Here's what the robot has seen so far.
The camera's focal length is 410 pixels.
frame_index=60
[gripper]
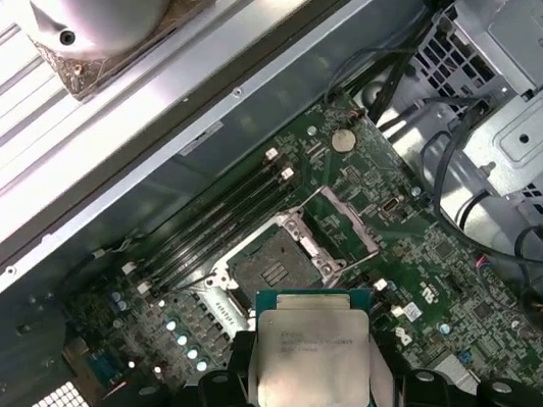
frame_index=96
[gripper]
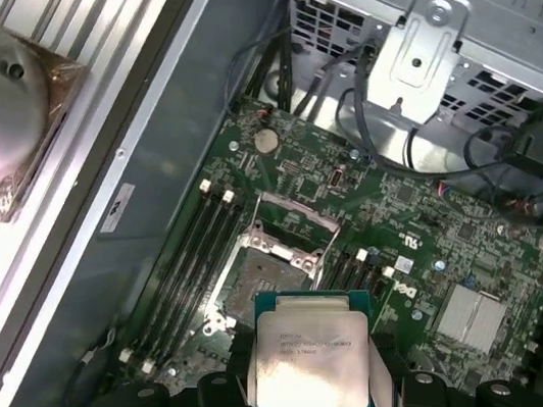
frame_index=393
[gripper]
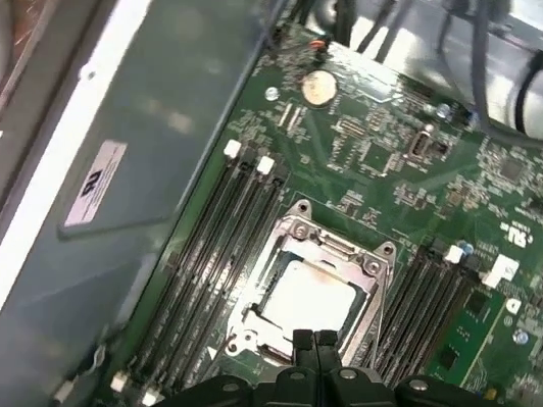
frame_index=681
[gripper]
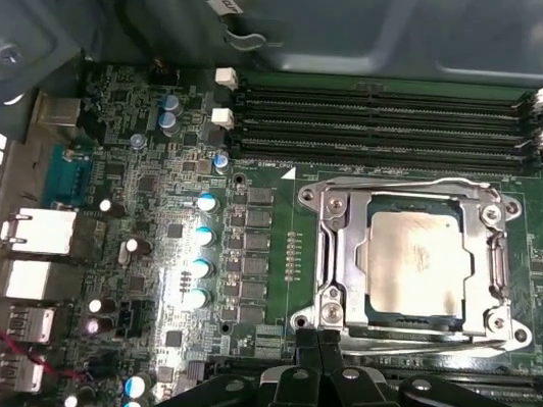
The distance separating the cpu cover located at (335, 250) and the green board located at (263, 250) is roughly 3 centimeters.
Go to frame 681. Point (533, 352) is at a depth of 17 centimeters.
